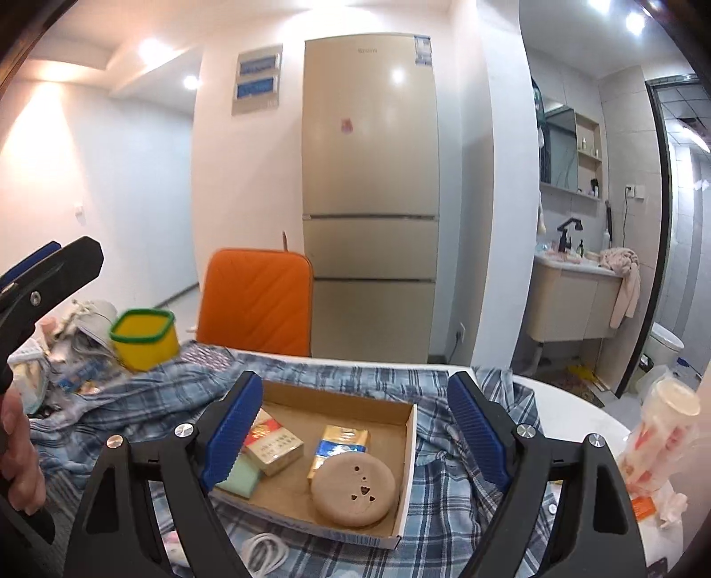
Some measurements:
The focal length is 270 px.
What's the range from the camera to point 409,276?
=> approx. 1.04 m
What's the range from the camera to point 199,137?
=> approx. 1.34 m
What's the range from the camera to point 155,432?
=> approx. 0.26 m
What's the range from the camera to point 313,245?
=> approx. 1.03 m
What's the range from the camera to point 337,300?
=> approx. 1.10 m
